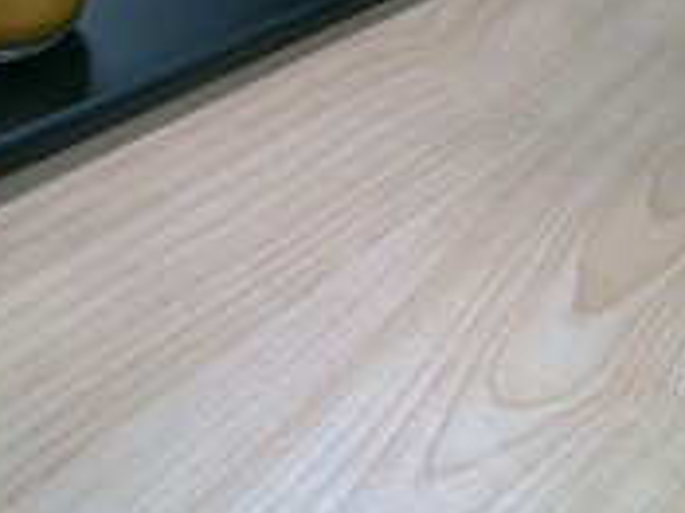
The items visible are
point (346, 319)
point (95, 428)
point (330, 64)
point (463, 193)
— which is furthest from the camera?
point (330, 64)

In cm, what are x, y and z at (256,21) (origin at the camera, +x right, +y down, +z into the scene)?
(-3.5, -9.6, 34.0)

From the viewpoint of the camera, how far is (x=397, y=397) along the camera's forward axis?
21.7 cm

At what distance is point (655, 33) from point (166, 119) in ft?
0.739

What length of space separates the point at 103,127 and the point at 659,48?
0.790 ft

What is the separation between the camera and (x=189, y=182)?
0.274 metres

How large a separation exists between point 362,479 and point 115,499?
55 mm

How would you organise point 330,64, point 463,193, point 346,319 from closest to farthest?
point 346,319 < point 463,193 < point 330,64

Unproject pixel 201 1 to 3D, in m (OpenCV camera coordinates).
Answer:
(-0.060, -0.108, 0.348)

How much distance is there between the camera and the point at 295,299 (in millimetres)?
239

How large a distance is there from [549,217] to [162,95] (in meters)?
0.138

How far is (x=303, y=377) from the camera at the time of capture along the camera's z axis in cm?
21.8

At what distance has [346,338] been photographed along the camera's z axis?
0.230m

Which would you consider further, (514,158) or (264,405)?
(514,158)

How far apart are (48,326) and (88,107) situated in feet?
0.295

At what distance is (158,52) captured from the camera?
313 mm

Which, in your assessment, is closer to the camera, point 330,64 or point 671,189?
point 671,189

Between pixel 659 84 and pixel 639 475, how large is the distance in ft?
0.645

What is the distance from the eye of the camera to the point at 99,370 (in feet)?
0.693

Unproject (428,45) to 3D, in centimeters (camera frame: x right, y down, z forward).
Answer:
(3.6, -9.0, 36.4)

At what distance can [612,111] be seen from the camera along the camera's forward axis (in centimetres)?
33.6

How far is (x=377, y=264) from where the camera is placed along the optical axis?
0.254m

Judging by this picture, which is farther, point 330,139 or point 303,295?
point 330,139
